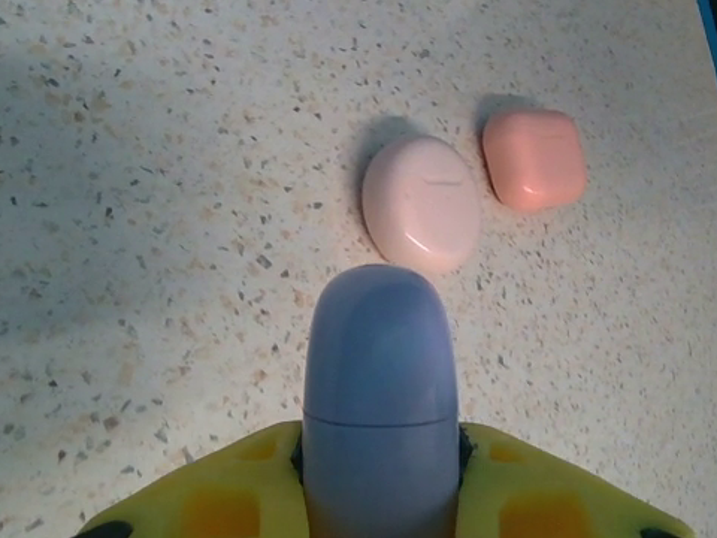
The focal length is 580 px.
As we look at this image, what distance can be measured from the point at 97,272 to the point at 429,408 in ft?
0.34

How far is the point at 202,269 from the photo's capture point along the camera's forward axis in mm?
159

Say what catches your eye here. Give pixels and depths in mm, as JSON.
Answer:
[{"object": "shut purple charging case", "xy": [378, 414], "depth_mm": 67}]

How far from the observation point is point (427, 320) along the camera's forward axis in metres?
0.07

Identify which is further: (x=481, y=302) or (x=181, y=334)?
(x=481, y=302)

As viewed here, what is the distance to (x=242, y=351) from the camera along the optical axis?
0.533 ft

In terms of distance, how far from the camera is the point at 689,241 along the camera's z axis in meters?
0.38

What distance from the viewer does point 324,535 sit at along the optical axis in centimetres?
6.8

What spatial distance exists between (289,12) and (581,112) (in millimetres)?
193

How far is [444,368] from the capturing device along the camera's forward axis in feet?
0.23

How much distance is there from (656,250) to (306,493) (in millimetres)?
339

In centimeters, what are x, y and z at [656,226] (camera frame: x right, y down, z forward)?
(18.6, -2.7, 35.5)

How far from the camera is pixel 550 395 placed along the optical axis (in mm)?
252

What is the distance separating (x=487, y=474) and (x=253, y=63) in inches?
5.84

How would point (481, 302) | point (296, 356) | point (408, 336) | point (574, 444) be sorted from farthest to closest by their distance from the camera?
1. point (574, 444)
2. point (481, 302)
3. point (296, 356)
4. point (408, 336)

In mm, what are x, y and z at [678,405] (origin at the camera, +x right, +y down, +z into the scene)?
(185, 79, 331)

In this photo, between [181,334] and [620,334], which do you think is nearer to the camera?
[181,334]

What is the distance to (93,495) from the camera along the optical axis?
0.13 m
